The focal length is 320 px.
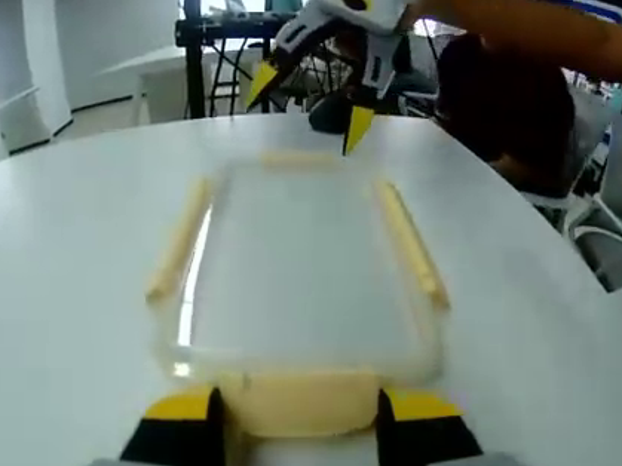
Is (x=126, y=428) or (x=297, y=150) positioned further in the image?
(x=297, y=150)

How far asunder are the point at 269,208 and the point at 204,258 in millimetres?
65

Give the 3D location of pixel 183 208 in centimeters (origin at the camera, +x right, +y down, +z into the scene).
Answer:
(-9.6, -1.9, 22.3)

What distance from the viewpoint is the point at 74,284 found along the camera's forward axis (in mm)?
156

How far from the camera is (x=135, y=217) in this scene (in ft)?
0.696

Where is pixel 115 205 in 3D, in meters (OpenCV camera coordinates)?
(-0.164, -0.025, 0.225)

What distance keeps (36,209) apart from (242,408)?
286mm

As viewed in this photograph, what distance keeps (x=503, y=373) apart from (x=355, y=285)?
0.319ft

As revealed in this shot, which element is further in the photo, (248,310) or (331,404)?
(248,310)

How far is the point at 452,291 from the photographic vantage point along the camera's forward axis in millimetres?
172

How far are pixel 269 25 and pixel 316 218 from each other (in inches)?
14.68

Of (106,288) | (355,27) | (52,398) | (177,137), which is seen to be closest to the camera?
(52,398)

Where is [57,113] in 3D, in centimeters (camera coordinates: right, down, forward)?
(-319.2, -158.8, 277.9)

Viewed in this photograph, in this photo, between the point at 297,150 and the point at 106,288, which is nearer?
the point at 106,288

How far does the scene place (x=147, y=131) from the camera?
36.8 cm

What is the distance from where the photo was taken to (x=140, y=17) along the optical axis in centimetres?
312.5

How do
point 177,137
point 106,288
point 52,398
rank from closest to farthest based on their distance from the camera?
point 52,398 → point 106,288 → point 177,137

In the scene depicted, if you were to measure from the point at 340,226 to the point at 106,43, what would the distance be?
4.977 meters

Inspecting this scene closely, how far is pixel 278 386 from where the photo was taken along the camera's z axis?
10.8 cm

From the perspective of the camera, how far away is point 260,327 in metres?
0.146

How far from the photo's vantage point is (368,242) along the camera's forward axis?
0.658 feet

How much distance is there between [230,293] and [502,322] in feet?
0.516

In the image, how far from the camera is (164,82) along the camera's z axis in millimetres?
1832
